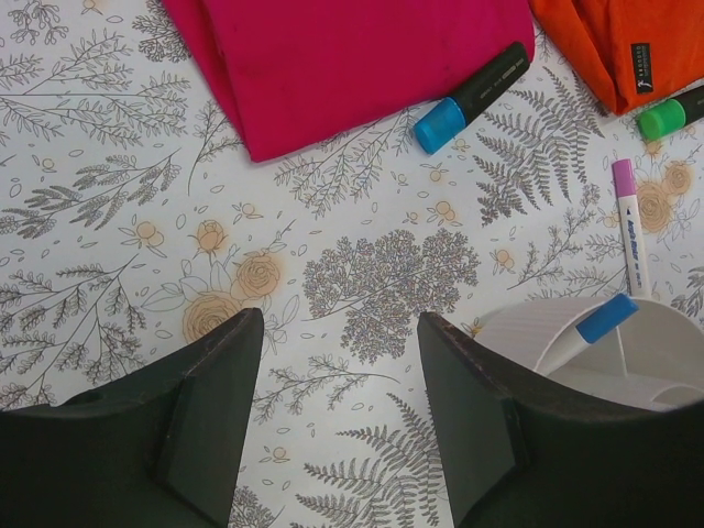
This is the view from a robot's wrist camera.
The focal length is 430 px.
To get the organizer at (550,329) to the green-capped marker at (670,113), which way does it have to go in the frame: down or up? Answer: up
In the picture, would the green-capped marker at (670,113) be moved right or left to get to the organizer at (550,329)? Answer: left
Compared to the blue-capped black marker at (472,97), is the pink-capped white marker at (629,224) more to the left or to the right in this photo? Answer: right
Up or down in the image: which way must the blue-capped black marker at (472,97) move to reach the organizer at (550,329)? Answer: down
Would the blue-capped black marker at (472,97) turn out too wide for fingers spreading to 1 cm? Answer: yes
